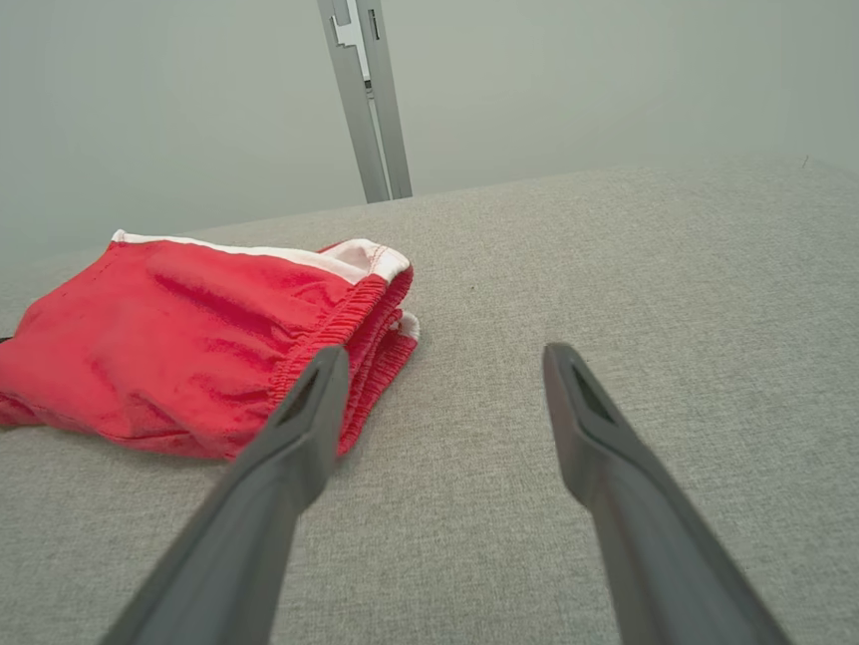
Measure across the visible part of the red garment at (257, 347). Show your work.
True size ≈ 22.8 cm
Opposite edges: (11, 339), (411, 352)
Size in pixels = √((411 − 11)² + (352 − 339)²) = 400 px
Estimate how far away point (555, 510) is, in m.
0.196
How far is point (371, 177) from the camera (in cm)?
76.7
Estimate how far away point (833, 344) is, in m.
0.242
